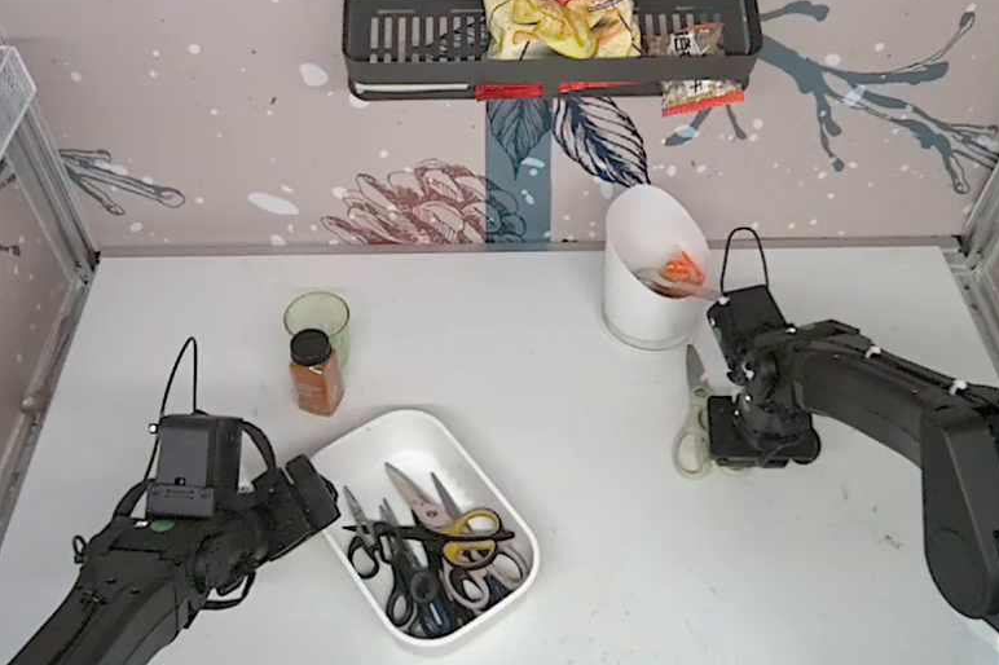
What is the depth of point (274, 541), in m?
0.80
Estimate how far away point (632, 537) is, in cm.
97.0
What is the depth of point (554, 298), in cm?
121.4
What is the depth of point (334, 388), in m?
1.05
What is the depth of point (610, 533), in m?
0.97
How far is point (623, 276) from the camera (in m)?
1.03
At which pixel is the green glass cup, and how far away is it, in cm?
(309, 311), 109.6 cm
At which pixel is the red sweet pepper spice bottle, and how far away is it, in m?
(317, 371), 1.014 m
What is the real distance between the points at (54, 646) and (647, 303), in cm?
70.1
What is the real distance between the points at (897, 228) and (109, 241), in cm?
106.0
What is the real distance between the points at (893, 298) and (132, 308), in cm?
96.1
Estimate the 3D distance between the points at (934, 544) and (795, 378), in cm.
19.2
